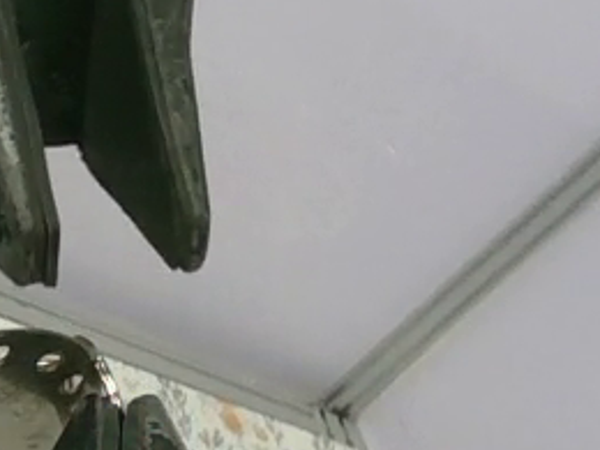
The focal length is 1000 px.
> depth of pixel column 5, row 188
16.9 centimeters.
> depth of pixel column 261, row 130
92.2 centimeters.
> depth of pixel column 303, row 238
101.7 centimeters.
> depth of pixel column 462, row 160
100.6 centimeters.
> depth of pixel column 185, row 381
99.7 centimeters.
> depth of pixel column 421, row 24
89.6 centimeters.
